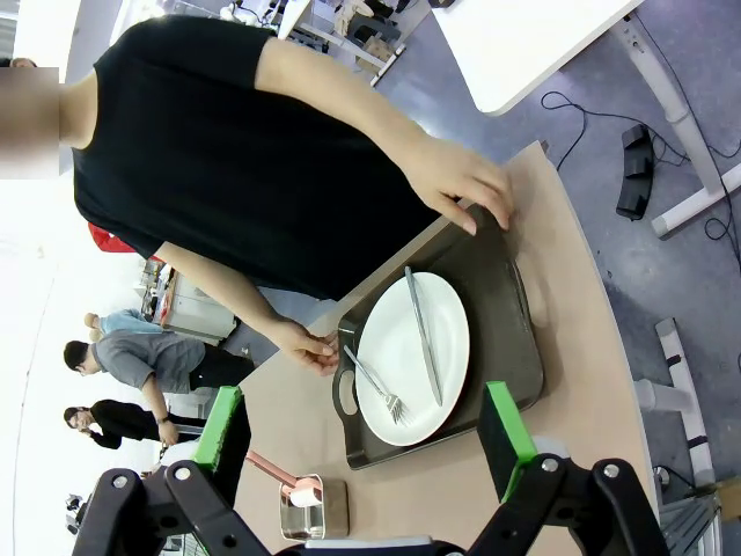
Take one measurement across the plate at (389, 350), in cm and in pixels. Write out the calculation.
Real size ≈ 25.4 cm
Opposite edges: (403, 445), (422, 272)
Apparent size = sqrt((422 - 403)^2 + (445 - 272)^2) = 174 px
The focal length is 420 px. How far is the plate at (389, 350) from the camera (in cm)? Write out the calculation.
Depth = focal length * real size / apparent size = 420 * 25.4 / 174 = 61.3 cm
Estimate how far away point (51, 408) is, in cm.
363.9
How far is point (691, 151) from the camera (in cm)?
79.4
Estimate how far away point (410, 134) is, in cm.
50.6
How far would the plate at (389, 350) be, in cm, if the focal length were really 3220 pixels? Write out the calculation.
Depth = focal length * real size / apparent size = 3220 * 25.4 / 174 = 470.0 cm
